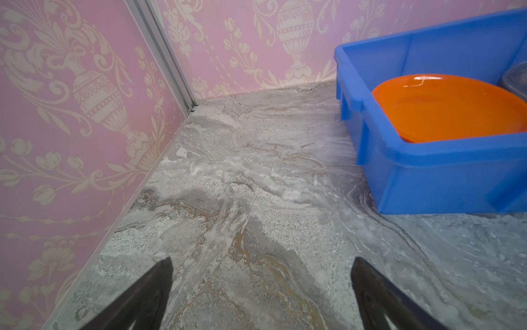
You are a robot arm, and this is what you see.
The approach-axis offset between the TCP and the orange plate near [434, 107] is 181 mm.
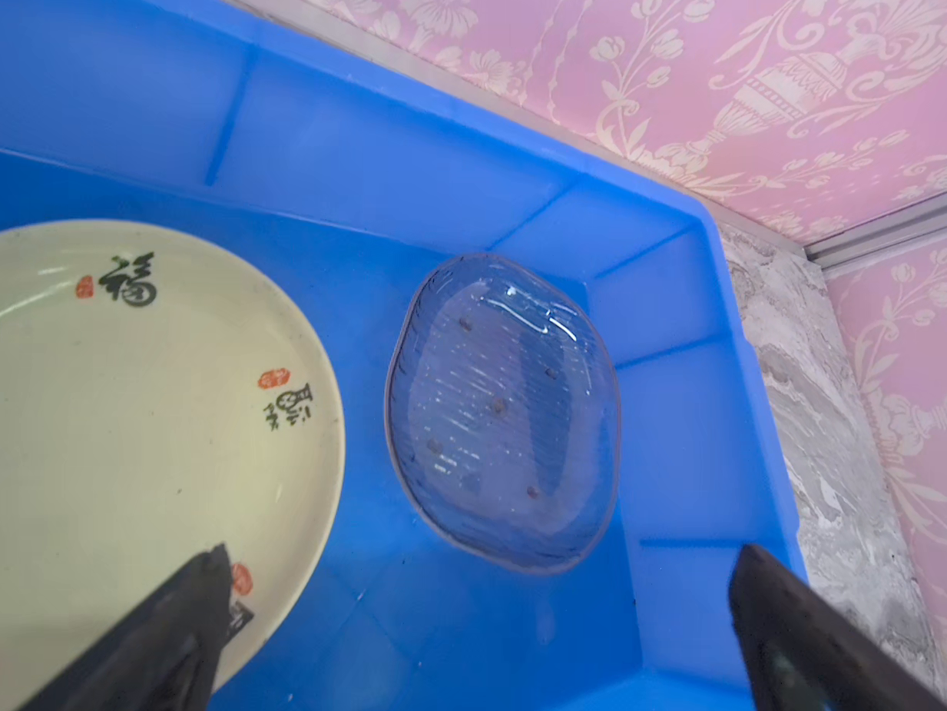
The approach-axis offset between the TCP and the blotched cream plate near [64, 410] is 73 mm.
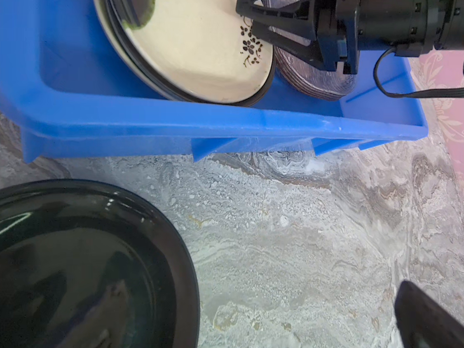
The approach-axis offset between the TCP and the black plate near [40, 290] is 30 mm.
